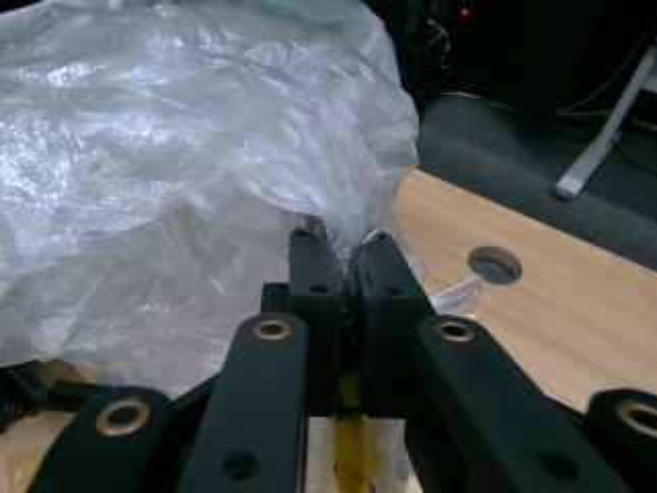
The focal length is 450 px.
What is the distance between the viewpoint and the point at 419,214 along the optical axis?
0.48 m

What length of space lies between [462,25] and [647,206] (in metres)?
0.96

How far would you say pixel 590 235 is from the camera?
1.39 meters

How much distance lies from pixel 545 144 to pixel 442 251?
149.2cm

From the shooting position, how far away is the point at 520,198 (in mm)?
1498

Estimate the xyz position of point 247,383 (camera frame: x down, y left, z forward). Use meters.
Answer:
(0.018, 0.011, 0.059)

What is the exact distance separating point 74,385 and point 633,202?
5.527 feet

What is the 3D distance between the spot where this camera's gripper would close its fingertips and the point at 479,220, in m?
0.40

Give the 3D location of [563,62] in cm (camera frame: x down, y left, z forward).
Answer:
(-58.1, -74.0, 144.8)

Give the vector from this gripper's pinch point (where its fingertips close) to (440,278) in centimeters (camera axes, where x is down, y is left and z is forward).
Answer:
(2.3, -10.2, 31.1)

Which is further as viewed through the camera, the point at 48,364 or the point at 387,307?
the point at 48,364

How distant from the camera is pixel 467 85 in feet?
6.52

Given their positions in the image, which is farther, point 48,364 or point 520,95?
point 520,95

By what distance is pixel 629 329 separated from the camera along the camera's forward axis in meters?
0.39

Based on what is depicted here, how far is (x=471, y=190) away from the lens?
1.53 m

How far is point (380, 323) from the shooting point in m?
0.08

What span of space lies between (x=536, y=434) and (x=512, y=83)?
191.1 cm

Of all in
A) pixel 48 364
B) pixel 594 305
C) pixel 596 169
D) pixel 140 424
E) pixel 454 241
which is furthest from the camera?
pixel 596 169

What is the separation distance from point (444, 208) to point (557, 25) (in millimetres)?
1292

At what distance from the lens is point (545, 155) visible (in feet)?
5.46

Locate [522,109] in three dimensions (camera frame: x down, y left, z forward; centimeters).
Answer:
(-51.3, -72.6, 171.6)

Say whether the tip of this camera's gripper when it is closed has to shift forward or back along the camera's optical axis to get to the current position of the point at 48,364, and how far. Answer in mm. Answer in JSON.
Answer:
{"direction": "forward", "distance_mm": 204}

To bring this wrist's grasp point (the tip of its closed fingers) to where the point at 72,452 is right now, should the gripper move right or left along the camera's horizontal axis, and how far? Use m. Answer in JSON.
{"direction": "left", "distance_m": 0.031}

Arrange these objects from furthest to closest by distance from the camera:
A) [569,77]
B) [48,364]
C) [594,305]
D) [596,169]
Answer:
1. [596,169]
2. [569,77]
3. [594,305]
4. [48,364]

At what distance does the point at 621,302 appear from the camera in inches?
16.13
